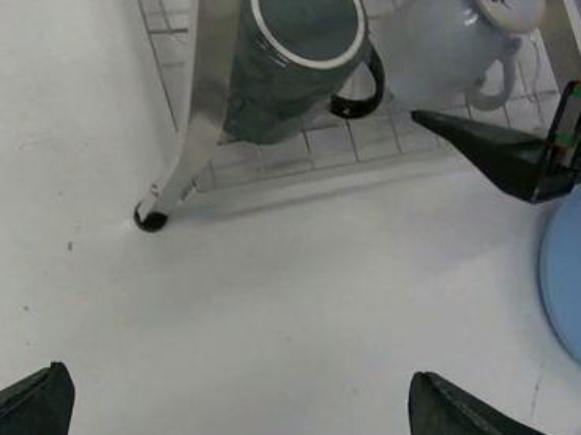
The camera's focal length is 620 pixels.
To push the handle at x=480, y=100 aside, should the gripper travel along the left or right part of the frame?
Right
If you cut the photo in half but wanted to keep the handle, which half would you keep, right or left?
Right
